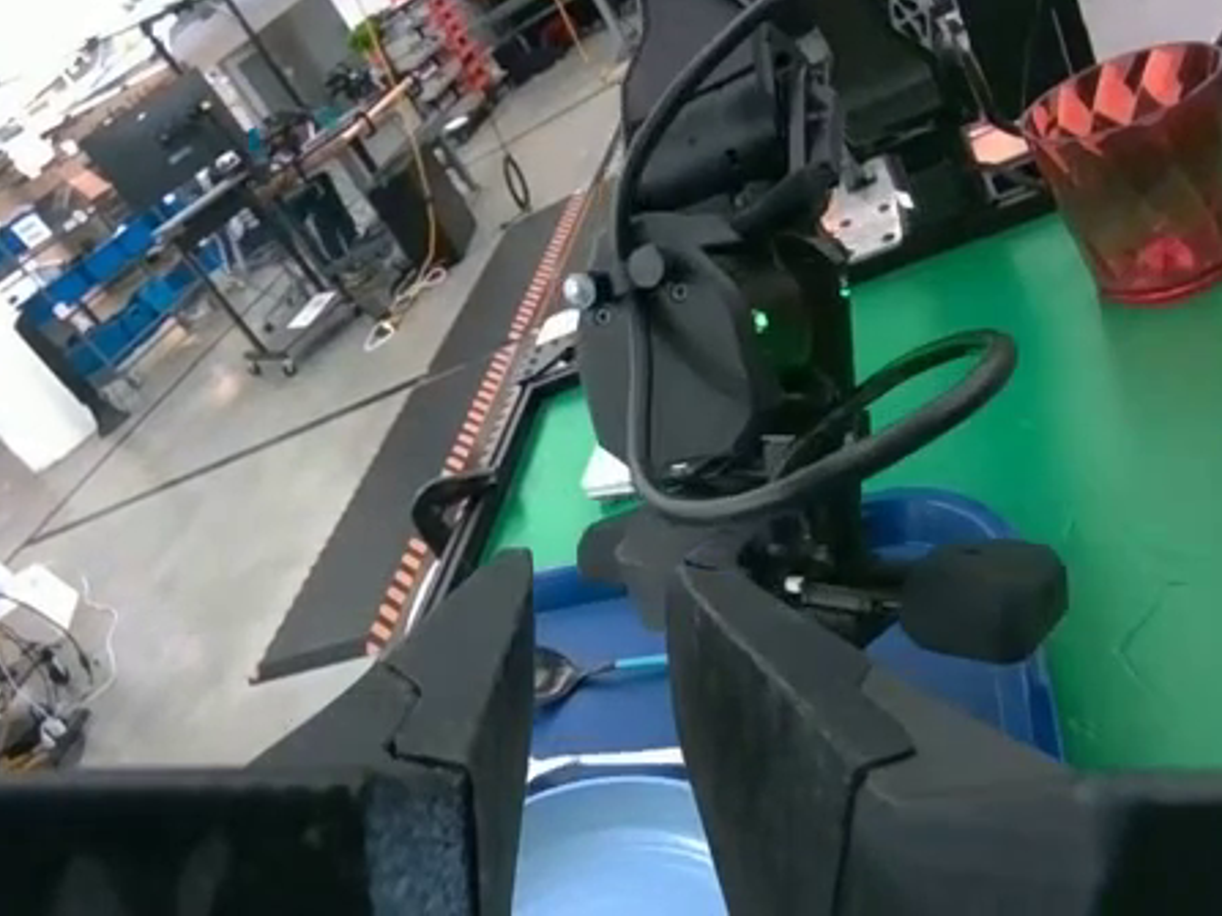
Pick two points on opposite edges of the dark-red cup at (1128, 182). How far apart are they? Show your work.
True size ≈ 14.2 cm
Endpoints: (1124, 54), (1133, 300)
Size in the image = √((1133 - 1124)² + (300 - 54)²) = 246 px
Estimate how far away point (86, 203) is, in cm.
514.0
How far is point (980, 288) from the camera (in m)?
0.61
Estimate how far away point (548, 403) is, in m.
0.84
